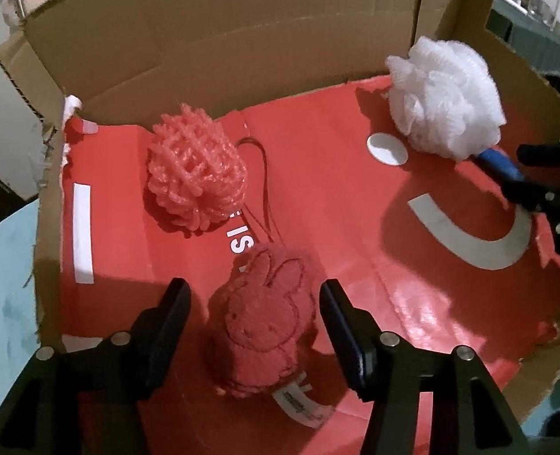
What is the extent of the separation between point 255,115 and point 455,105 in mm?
144

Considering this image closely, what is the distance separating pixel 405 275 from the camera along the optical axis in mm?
140

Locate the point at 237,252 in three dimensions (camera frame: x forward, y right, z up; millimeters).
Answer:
(151, -24, -14)

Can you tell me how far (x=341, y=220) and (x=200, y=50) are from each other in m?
0.137

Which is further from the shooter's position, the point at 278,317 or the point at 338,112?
the point at 338,112

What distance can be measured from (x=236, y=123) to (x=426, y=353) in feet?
0.602

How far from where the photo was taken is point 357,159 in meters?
0.175

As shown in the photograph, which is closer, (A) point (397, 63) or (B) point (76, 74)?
(B) point (76, 74)

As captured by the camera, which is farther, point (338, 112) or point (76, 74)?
point (338, 112)

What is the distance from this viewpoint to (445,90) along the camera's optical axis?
0.137 metres

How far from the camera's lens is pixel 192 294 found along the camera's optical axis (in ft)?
0.452

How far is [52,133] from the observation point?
10.7 cm

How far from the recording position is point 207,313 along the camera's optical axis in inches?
5.28

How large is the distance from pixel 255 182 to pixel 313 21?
0.122 meters

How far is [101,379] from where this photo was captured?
58 mm

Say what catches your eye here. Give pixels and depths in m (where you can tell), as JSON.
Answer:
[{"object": "pink mesh loofah", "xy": [196, 171]}, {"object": "red bunny plush", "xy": [262, 322], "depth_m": 0.105}, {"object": "open cardboard box", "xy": [238, 16], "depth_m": 0.130}, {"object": "white loofah", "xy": [447, 100], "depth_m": 0.137}]

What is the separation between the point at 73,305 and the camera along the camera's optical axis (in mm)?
91

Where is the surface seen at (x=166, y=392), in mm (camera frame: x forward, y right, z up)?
(102, -50, -77)
